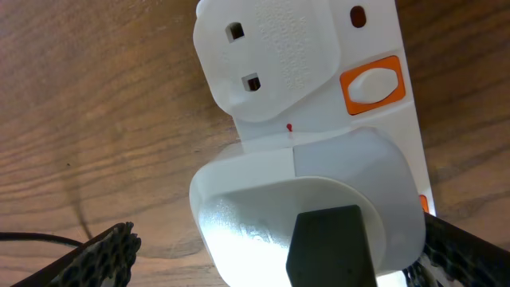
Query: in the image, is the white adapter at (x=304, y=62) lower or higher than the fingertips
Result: higher
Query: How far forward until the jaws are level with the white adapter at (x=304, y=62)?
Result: 2.0 centimeters
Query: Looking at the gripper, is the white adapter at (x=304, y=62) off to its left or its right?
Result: right
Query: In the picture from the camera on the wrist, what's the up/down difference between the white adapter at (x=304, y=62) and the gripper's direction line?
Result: up by 5.9 centimeters
